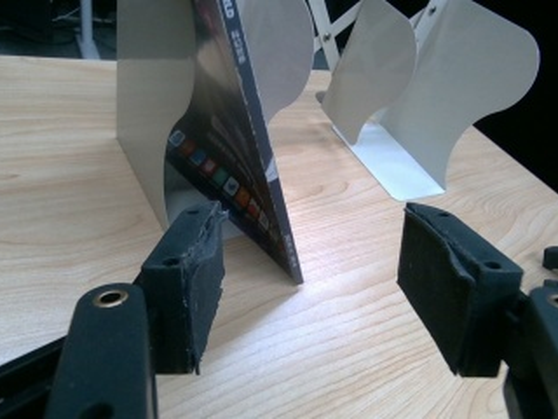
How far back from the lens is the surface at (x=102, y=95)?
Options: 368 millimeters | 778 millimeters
368 millimeters
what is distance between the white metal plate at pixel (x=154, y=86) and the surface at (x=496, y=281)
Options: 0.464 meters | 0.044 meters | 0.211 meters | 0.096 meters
0.211 meters
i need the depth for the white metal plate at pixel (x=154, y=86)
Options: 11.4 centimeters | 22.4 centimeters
22.4 centimeters
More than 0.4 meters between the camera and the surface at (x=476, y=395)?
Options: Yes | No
No
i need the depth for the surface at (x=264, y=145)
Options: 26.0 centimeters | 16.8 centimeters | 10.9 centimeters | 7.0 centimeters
16.8 centimeters
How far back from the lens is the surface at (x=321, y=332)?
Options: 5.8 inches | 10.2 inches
10.2 inches
